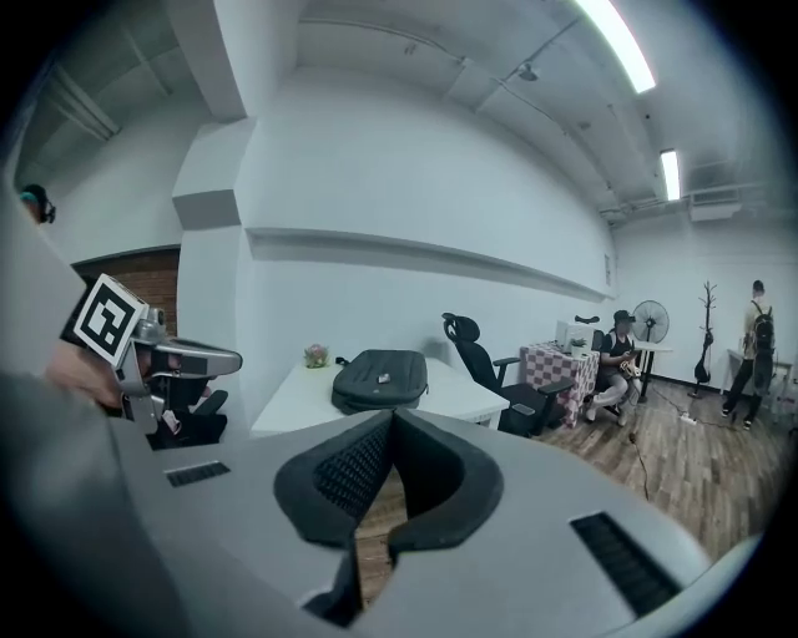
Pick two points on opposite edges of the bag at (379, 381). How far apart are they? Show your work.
Actual span ≈ 31.6 cm
Opposite edges: (333, 381), (427, 381)
Span in pixels = 427 − 333 = 94 px
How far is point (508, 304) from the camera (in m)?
1.593
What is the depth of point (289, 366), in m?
1.064
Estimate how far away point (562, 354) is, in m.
1.311
